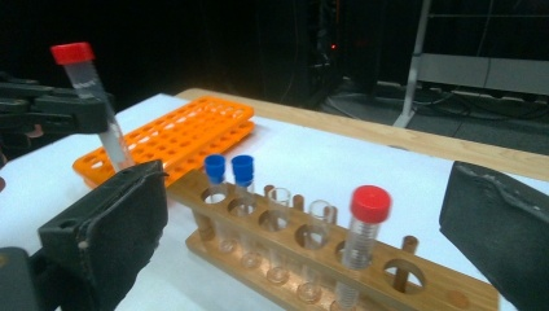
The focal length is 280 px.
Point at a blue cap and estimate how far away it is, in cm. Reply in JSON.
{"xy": [242, 161], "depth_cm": 20.7}
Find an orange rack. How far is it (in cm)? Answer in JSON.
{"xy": [194, 132], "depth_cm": 40.6}
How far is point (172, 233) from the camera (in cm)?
31.5
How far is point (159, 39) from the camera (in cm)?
139.9
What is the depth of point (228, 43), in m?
1.624
